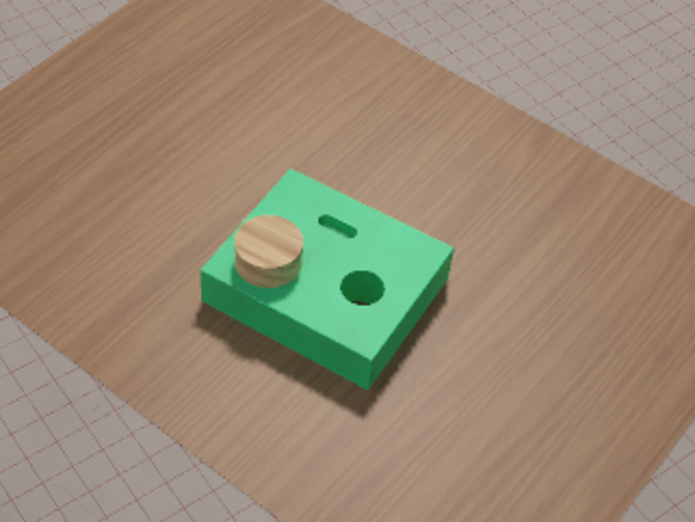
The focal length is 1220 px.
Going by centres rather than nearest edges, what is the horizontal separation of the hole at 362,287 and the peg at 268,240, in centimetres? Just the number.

5

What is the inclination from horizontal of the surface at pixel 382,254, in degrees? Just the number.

0

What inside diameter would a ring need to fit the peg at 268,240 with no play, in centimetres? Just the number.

4

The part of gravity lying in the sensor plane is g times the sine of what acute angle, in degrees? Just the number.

39

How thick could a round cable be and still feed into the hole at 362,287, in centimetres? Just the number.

2

